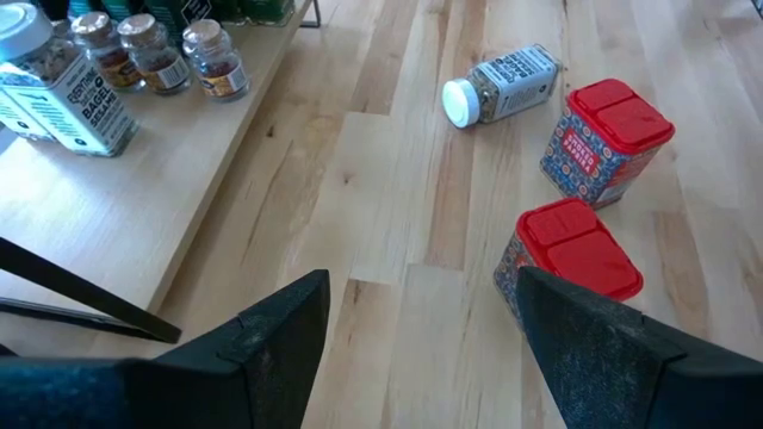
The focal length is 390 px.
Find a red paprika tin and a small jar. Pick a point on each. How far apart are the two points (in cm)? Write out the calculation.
Red paprika tin: at (613, 131), depth ≈ 26.4 cm
Small jar: at (212, 54), depth ≈ 31.2 cm
Offset across the image ≈ 30.6 cm
Depth offset = 31.2 - 26.4 = 4.8 cm
Total distance = √(offset across the image² + depth offset²) = √(30.6² + 4.8²) = 31.0 cm
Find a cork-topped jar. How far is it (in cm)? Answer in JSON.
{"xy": [93, 30], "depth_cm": 32.2}
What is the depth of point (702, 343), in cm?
6.3
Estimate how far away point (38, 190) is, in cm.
30.5
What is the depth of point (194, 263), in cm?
31.4
